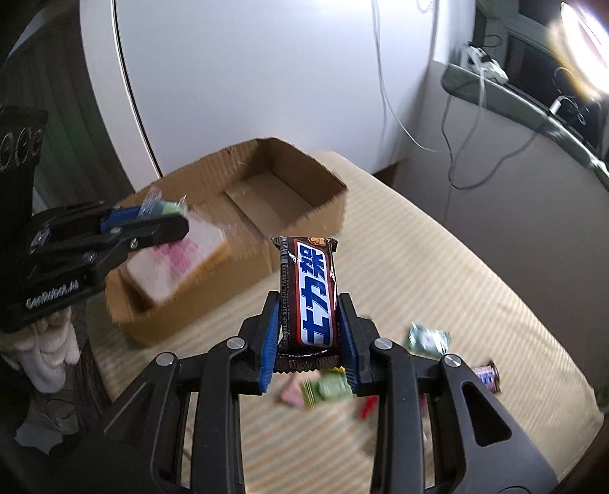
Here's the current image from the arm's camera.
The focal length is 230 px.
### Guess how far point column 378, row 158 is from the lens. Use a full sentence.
From where the picture was taken, point column 378, row 158 is about 21.7 inches away.

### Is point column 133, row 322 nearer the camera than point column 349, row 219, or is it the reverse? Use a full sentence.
Of point column 133, row 322 and point column 349, row 219, the one in front from the camera's view is point column 133, row 322.

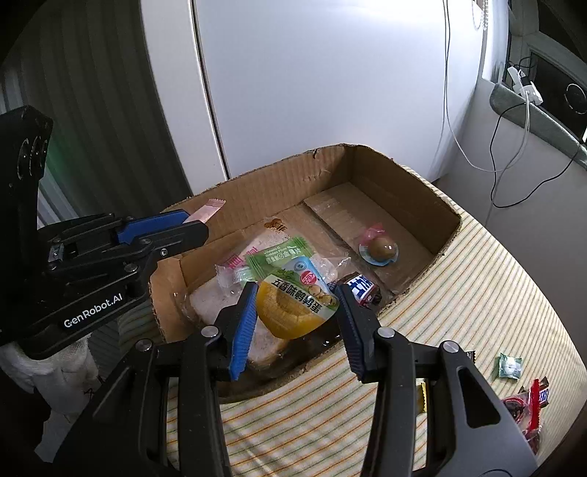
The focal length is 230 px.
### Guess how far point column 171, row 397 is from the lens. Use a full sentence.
From where the picture was taken, point column 171, row 397 is about 5.1 inches away.

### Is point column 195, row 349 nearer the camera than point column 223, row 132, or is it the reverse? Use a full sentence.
Of point column 195, row 349 and point column 223, row 132, the one in front from the camera's view is point column 195, row 349.

